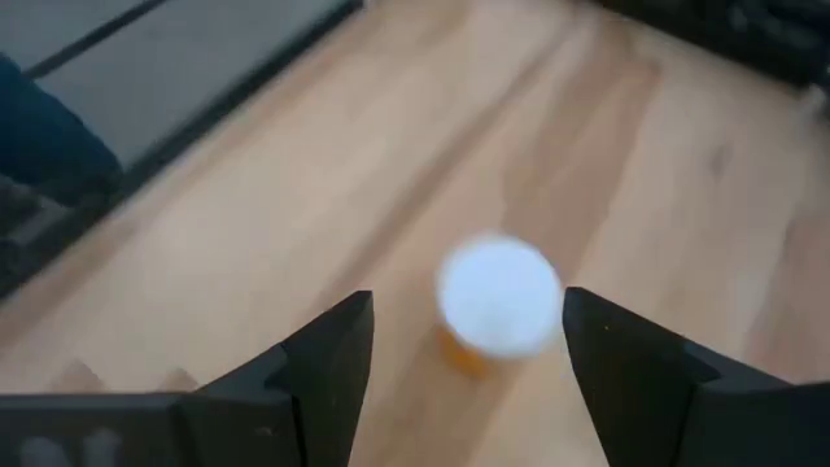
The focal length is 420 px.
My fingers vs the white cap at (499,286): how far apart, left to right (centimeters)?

Right: 2.0 cm.

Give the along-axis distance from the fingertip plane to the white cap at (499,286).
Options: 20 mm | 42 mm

42 mm

